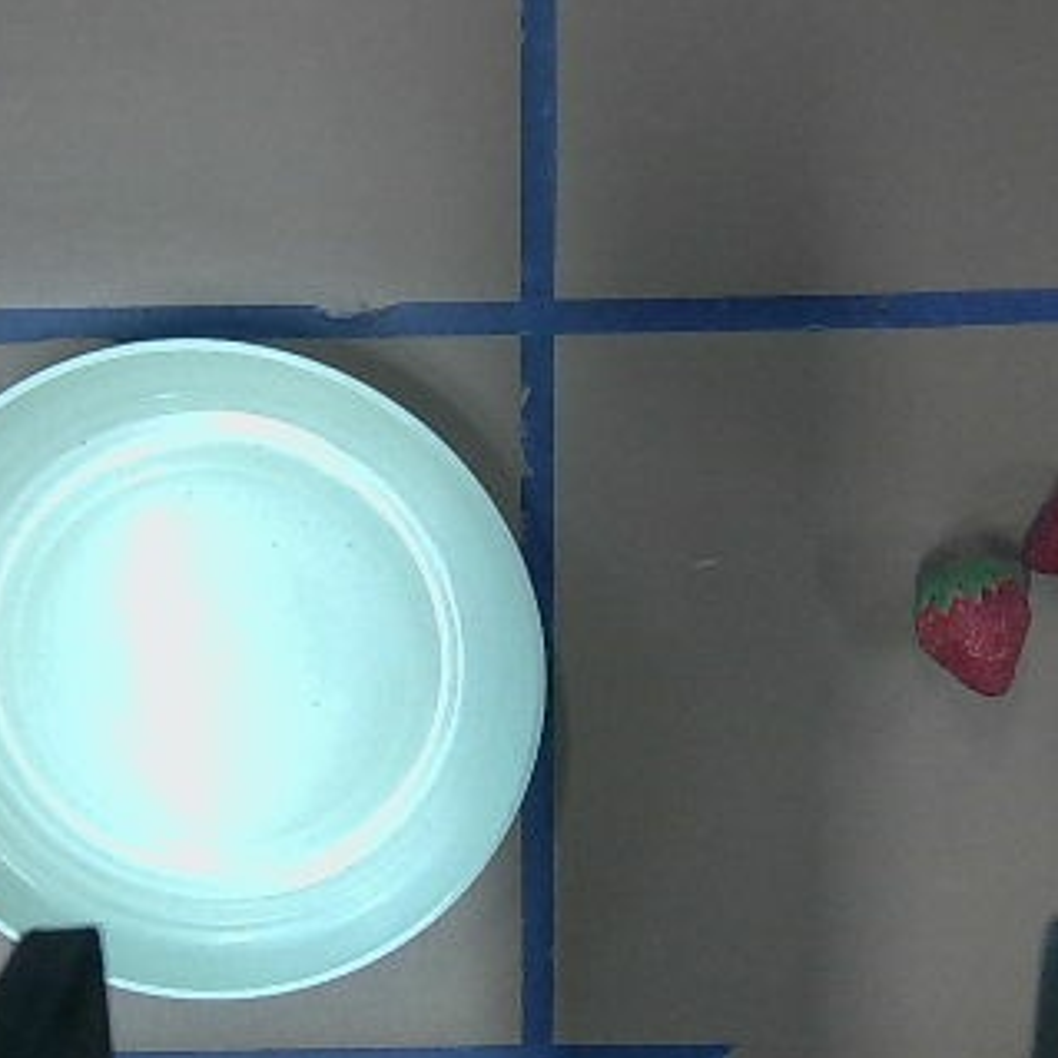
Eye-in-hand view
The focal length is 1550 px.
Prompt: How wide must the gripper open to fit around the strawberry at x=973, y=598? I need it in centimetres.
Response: 3.0

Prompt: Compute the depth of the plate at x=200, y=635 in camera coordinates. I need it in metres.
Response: 0.464

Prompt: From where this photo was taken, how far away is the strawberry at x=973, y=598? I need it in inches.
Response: 17.3

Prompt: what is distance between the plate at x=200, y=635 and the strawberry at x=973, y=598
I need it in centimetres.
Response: 22.4

